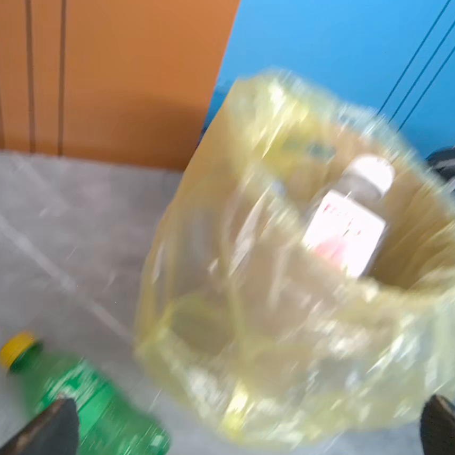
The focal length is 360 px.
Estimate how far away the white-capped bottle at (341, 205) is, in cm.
29.5
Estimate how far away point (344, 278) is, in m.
0.193
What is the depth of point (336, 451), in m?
0.388
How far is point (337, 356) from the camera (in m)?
0.190
